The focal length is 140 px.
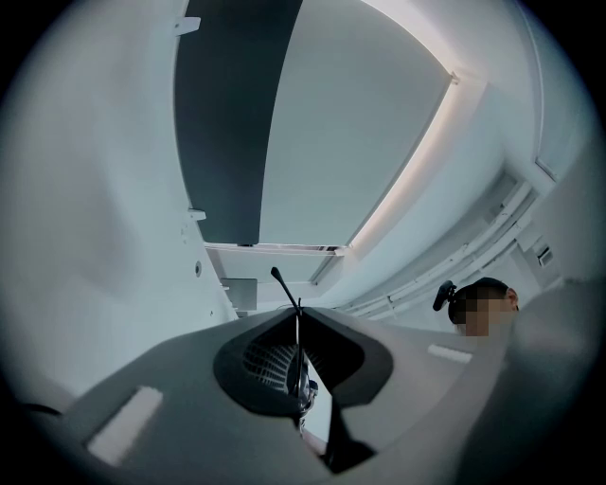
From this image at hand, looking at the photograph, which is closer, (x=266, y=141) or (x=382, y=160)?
(x=266, y=141)

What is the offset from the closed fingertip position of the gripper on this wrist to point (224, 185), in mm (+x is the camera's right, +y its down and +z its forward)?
(-244, -228, 284)

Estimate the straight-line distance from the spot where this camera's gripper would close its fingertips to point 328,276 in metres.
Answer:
1.468

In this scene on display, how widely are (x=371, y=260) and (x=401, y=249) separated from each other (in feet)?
1.014

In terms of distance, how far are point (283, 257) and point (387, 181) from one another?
3.130 feet

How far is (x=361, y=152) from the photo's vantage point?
565 mm

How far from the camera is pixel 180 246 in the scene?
38.0cm

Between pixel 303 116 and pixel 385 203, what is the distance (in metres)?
0.739

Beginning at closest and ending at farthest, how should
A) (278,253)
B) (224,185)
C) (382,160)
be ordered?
(224,185)
(382,160)
(278,253)

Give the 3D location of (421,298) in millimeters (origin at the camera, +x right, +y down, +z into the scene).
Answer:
(1624, 774, 1507)

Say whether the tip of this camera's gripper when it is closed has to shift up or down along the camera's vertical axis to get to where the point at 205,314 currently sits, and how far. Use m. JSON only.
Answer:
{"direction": "down", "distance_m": 0.305}

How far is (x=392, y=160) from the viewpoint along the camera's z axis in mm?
609

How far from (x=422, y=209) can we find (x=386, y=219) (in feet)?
0.825

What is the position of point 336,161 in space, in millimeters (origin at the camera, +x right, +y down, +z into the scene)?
(161, -363, 587)

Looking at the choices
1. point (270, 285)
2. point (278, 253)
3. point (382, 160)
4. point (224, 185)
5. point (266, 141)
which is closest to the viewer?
point (266, 141)

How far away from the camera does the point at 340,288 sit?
5.002 feet

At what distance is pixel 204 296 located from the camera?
0.578m

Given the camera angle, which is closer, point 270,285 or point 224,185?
point 224,185

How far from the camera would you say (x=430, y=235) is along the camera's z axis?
1065mm

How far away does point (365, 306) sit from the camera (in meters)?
2.116

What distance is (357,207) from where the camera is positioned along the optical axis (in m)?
0.838

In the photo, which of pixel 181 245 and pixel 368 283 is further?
pixel 368 283

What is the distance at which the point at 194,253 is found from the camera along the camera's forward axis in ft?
1.612

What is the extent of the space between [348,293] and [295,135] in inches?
71.21

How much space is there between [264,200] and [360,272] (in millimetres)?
1065

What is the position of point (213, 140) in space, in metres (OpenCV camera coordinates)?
(-0.229, -0.265, 0.293)

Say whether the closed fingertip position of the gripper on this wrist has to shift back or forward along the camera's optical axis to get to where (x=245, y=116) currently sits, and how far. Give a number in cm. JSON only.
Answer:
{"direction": "forward", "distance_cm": 15.8}
